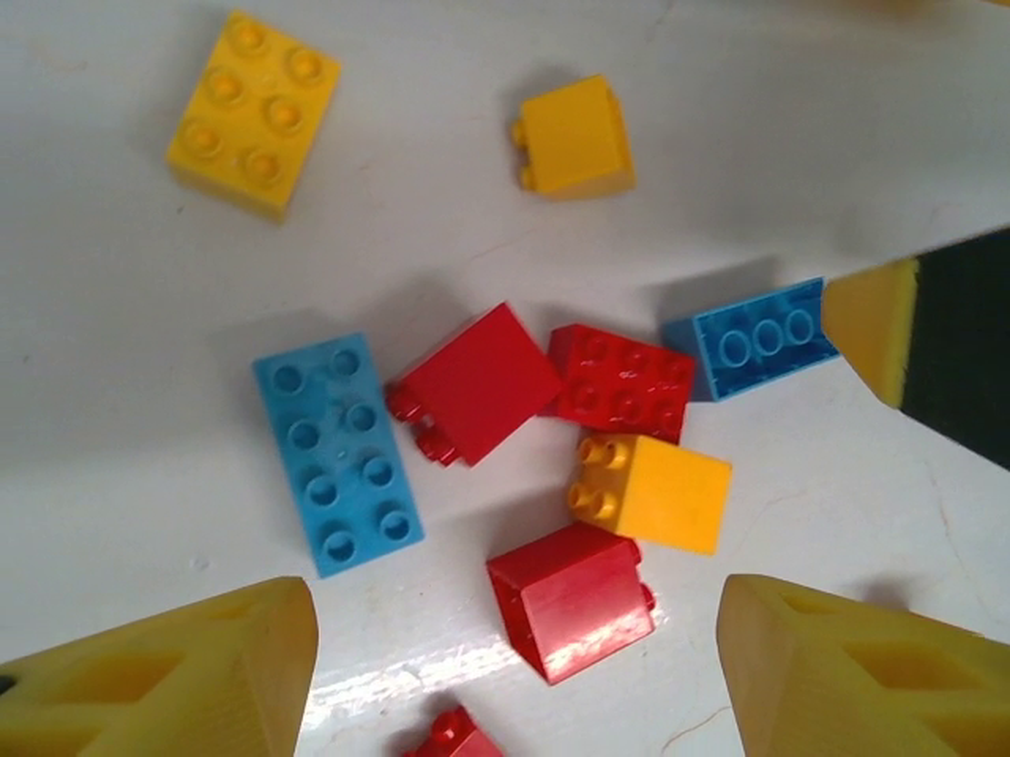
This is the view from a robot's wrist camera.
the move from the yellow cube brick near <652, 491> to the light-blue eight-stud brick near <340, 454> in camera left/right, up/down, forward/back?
left by 3.6 inches / up by 0.5 inches / back by 0.8 inches
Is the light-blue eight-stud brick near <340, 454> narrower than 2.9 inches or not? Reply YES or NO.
YES
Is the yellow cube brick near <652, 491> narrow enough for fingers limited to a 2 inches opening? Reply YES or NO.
YES
